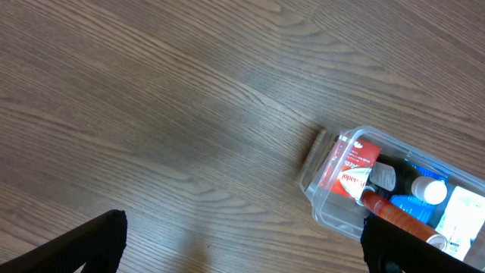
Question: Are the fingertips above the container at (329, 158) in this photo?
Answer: No.

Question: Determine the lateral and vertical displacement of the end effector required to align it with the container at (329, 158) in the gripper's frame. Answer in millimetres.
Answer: Right 111 millimetres, down 93 millimetres.

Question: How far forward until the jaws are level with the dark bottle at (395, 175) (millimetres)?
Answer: Roughly 207 millimetres.

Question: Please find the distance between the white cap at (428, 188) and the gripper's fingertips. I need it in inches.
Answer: Roughly 11.5 inches.

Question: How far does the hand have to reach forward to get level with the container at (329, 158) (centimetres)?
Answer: Roughly 20.4 centimetres.

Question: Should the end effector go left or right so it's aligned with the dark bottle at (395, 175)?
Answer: Right.

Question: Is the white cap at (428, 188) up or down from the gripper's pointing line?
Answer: Down.

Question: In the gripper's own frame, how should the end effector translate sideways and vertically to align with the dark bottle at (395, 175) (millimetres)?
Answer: Right 207 millimetres, down 121 millimetres.

